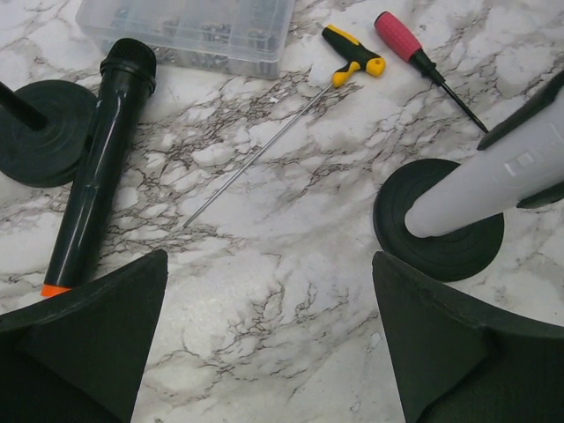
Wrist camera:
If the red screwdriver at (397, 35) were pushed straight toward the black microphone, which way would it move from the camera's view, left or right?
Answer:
Left.
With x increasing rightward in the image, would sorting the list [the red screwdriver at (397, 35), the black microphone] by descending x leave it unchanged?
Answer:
Yes.
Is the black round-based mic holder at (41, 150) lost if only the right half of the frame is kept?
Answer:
Yes.
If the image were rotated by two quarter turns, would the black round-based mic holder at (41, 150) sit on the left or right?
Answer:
Right.
